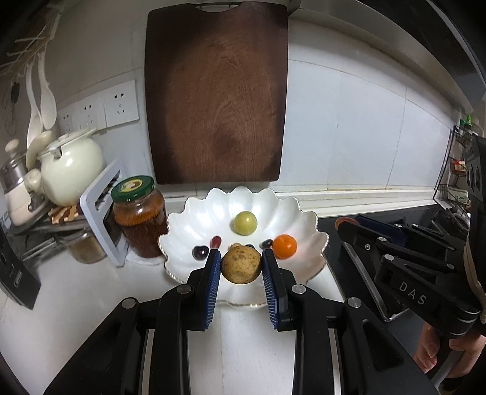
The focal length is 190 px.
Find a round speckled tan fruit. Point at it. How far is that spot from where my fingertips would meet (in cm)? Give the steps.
Where the fingertips would meet: pixel (240, 255), depth ~ 13.1 cm
Round speckled tan fruit: pixel (240, 263), depth ~ 10.9 cm
Forward = object depth - fingertip depth = 10.9 - 13.1 = -2.2 cm
Right of the fingertips ~ 0.0 cm
Down from the fingertips ~ 0.0 cm
Distance = sqrt(forward**2 + right**2 + down**2) = sqrt((-2.2)**2 + 0.0**2 + 0.0**2) = 2.2 cm
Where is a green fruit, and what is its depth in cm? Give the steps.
Location: (245, 222)
Opposite edges: (233, 223), (257, 223)
Size in pixels = 257 - 233 = 24 px
Real size ~ 4.8 cm
Distance = focal length * real size / size in pixels = 190 * 4.8 / 24 = 38.0 cm
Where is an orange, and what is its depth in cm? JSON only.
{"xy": [284, 246], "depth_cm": 31.6}
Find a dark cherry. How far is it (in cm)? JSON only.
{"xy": [200, 251], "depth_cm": 31.8}
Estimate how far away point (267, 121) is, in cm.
32.6
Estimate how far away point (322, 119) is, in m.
0.358
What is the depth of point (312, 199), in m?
0.461
